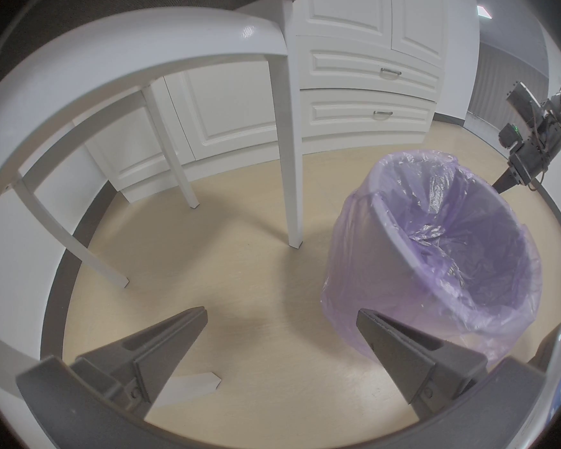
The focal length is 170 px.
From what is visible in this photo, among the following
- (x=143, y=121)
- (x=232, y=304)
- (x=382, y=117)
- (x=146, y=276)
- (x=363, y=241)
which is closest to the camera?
(x=363, y=241)

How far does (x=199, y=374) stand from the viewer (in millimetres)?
212

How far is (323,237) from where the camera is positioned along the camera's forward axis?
39.6 centimetres

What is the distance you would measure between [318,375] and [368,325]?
0.791 ft

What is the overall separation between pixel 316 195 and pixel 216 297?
392 mm

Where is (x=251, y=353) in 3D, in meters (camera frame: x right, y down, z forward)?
(-0.050, 0.228, 0.244)

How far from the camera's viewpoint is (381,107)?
556 mm

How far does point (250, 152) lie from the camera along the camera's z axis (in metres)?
0.617

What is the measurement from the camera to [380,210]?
119mm

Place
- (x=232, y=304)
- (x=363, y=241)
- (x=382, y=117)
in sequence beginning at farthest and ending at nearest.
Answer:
(x=382, y=117) > (x=232, y=304) > (x=363, y=241)

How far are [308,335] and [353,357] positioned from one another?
9.1cm

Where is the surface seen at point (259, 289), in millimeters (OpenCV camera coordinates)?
(-42, 132, 324)

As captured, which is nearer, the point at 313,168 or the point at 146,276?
the point at 146,276

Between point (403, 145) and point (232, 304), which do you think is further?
point (403, 145)

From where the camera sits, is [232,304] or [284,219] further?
[284,219]

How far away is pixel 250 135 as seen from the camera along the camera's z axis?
0.558m

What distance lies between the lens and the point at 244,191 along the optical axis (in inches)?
21.51

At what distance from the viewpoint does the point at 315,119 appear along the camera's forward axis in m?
0.566

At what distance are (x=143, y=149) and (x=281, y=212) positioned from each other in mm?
554

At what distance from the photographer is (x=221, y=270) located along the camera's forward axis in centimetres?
36.0

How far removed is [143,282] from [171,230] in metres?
0.178

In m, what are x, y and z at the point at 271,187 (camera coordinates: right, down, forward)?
(-0.030, -0.124, 0.547)

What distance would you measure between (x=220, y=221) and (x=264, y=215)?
13.1 cm
